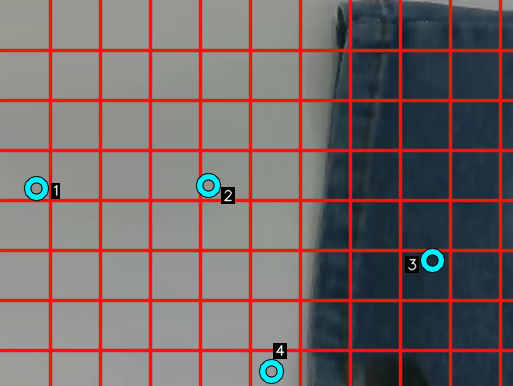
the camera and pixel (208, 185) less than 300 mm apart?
No.
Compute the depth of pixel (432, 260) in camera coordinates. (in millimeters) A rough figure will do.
398 mm.
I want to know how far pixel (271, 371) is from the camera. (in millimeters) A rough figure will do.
388 mm.
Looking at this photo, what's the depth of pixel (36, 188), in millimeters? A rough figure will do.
414 mm.
